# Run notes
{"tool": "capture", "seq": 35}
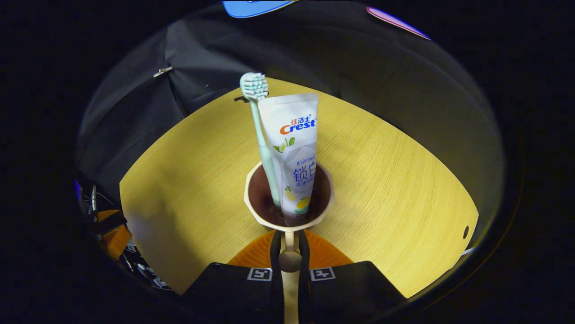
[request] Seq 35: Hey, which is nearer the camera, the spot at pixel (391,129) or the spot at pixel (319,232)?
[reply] spot at pixel (319,232)
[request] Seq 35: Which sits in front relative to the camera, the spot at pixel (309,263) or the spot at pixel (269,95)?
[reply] spot at pixel (309,263)
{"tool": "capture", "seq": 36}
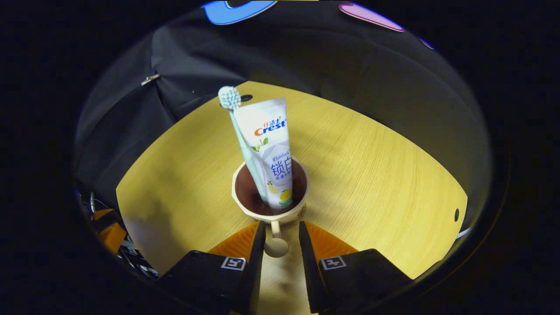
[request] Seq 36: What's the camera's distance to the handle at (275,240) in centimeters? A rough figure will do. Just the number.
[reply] 11
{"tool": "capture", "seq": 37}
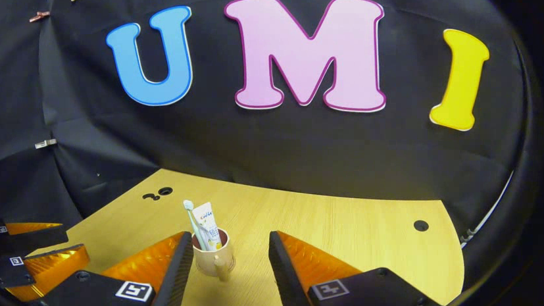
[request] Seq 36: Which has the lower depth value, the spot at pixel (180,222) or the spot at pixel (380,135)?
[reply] spot at pixel (180,222)
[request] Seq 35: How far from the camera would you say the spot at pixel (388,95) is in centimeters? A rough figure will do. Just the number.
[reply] 24
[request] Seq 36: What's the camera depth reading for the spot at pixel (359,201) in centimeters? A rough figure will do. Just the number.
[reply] 21
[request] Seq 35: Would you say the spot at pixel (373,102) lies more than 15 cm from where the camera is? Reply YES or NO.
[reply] YES
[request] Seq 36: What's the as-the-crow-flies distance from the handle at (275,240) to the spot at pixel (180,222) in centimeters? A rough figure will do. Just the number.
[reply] 22
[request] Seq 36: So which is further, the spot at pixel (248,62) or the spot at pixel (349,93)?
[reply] spot at pixel (248,62)
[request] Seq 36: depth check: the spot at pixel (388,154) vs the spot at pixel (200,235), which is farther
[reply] spot at pixel (388,154)
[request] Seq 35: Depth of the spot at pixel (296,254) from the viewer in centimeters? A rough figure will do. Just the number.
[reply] 10
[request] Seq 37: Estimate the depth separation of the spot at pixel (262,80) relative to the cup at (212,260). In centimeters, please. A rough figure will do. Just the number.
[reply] 14
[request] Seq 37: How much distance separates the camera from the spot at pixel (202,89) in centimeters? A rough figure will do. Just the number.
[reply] 50
